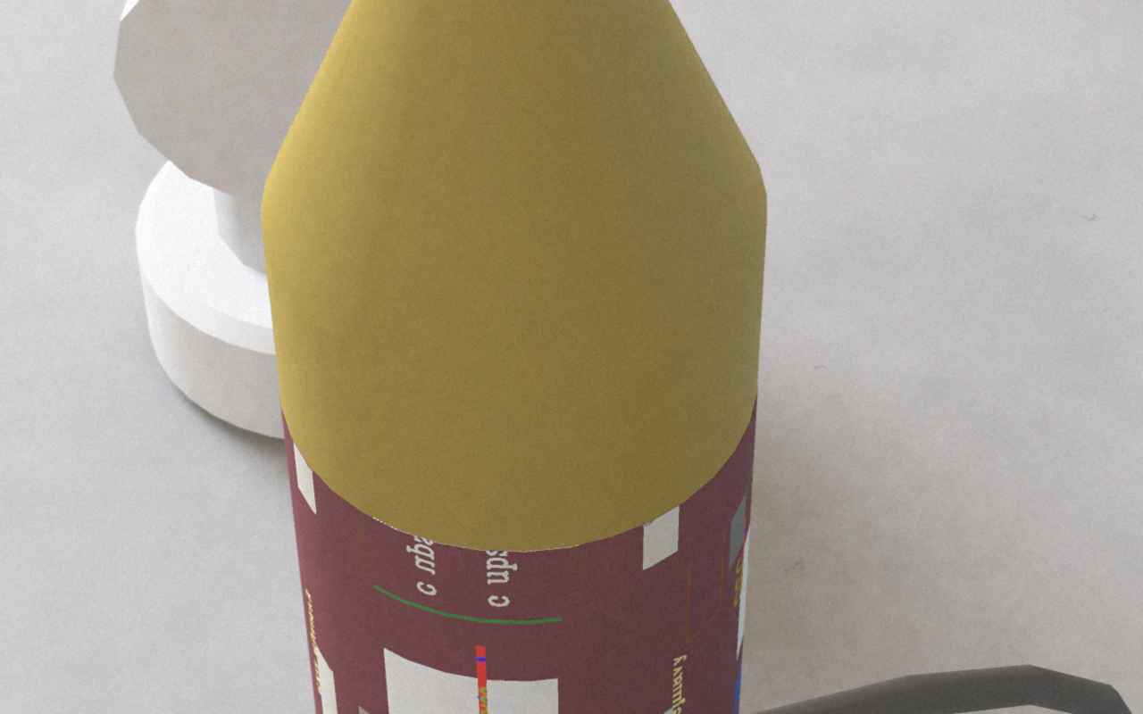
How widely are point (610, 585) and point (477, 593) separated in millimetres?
20

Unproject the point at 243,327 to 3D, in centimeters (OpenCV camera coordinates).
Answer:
(-7.2, -0.7, 62.6)

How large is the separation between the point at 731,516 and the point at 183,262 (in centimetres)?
22.3

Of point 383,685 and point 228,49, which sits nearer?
point 383,685

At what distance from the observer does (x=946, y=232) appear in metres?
0.696

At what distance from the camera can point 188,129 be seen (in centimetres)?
59.0

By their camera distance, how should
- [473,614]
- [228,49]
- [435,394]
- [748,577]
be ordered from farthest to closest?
[748,577] → [228,49] → [473,614] → [435,394]

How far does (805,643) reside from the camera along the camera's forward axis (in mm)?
606

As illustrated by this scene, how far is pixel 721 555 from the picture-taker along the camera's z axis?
0.455 meters

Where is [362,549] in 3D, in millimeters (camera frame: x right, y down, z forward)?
(-32, 30, 440)

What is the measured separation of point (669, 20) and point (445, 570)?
92mm

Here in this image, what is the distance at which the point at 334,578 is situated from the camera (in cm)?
45.3

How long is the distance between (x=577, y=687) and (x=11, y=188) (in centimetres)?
30.7

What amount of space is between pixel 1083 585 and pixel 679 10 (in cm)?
21.5

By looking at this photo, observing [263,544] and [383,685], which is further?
[263,544]

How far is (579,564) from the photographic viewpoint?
43.1 centimetres

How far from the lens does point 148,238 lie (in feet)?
2.120

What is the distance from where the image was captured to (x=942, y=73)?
73.8cm

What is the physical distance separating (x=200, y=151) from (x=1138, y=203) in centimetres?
24.3

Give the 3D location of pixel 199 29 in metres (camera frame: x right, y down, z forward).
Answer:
(-0.074, -0.066, 0.570)

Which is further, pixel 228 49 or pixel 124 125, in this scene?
pixel 124 125

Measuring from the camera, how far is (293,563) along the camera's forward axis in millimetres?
623

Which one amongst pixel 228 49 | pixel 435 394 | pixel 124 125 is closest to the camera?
pixel 435 394
